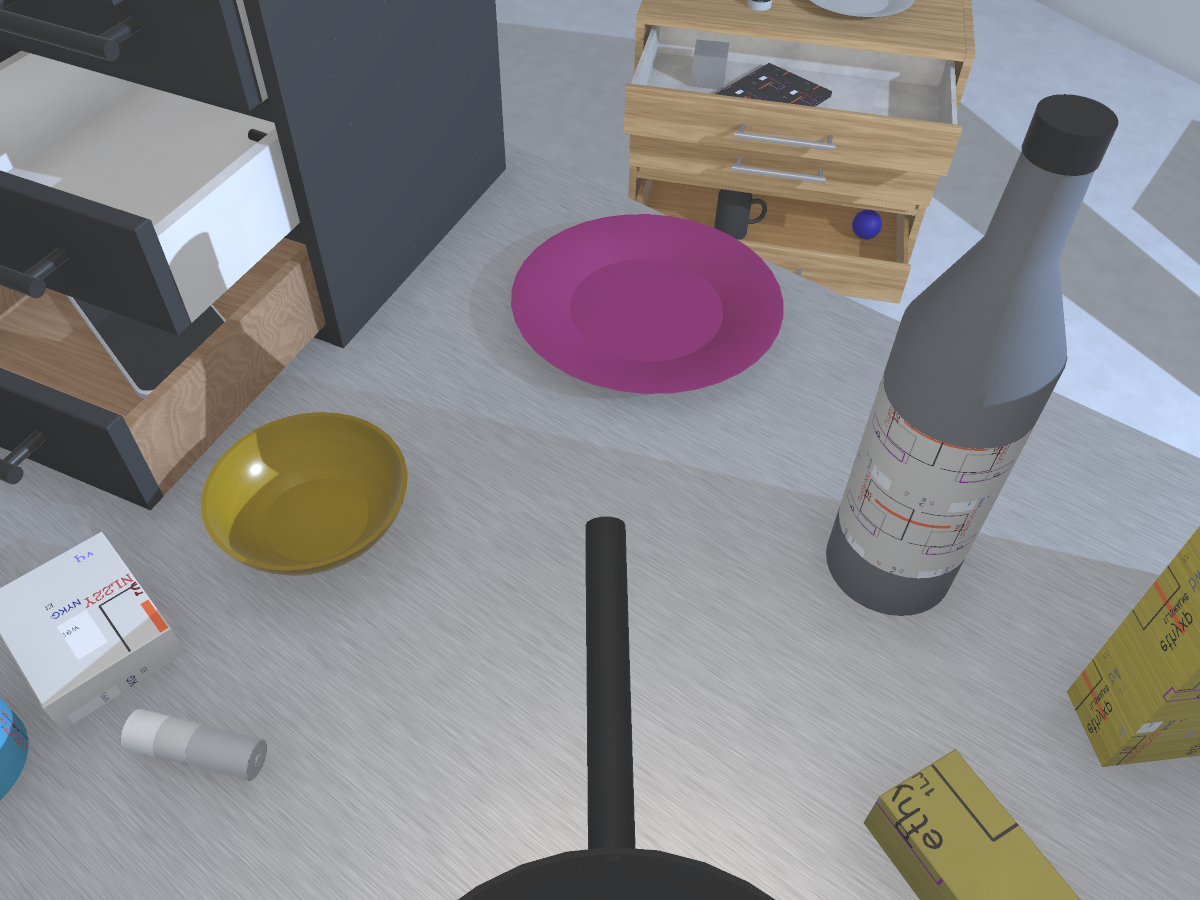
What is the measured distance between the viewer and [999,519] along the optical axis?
62.8cm

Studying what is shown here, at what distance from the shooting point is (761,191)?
201.4cm

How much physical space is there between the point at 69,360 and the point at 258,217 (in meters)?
0.192

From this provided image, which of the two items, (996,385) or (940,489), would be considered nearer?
(996,385)

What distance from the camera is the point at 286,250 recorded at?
770mm

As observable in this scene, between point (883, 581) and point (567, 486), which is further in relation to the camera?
point (567, 486)

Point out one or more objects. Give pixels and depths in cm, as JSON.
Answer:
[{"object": "battery", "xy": [194, 744], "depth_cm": 50.0}, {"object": "bowl", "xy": [304, 493], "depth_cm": 62.6}]

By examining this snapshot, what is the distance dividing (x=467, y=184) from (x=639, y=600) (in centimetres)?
40.6

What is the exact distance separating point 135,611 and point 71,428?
0.115m

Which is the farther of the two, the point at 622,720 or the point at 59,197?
the point at 59,197

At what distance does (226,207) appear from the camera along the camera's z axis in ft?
1.911

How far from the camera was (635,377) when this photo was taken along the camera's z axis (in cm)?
68.7

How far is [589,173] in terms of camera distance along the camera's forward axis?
2.434m

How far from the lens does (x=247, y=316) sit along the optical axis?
0.634m

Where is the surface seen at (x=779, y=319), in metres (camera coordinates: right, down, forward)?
(0.132, -0.096, 0.724)

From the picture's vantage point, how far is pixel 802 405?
27.16 inches

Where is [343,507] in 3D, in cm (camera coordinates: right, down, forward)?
(-16.1, 3.6, 62.0)

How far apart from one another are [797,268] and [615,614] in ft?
5.059
